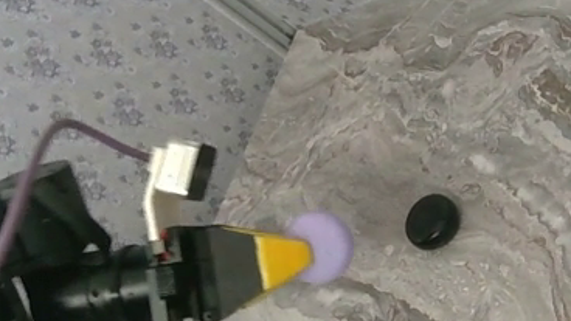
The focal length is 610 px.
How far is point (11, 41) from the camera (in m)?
0.77
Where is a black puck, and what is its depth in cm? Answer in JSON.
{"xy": [433, 217], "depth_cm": 50.3}
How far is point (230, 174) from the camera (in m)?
0.95
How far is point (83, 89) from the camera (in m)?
0.82
